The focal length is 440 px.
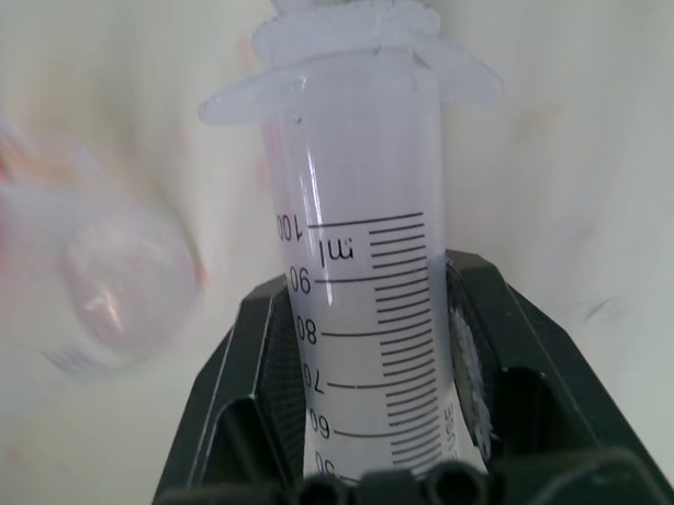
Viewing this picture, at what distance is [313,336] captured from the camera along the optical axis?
0.083 m

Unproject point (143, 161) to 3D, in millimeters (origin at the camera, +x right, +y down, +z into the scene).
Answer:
(-68, -32, 152)

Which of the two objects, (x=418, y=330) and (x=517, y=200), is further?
(x=517, y=200)

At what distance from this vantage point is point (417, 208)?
0.257 feet

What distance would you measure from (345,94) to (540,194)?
0.070 metres

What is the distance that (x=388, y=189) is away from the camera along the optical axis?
76mm

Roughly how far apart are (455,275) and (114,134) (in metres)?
0.133

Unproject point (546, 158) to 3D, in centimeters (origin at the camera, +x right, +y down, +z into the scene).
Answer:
(5.6, -2.5, 11.6)

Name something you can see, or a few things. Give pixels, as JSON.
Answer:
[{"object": "clear ribbed-scale syringe", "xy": [362, 266]}]

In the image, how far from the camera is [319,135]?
0.076m

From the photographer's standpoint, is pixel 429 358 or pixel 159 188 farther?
pixel 159 188

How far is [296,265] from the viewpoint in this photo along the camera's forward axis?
83 mm

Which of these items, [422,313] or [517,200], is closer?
[422,313]

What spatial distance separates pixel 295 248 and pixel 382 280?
1.8 cm

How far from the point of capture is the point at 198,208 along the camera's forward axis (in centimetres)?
14.9

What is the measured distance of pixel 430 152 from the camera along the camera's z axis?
80 millimetres

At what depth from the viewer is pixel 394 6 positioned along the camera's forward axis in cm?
7.4
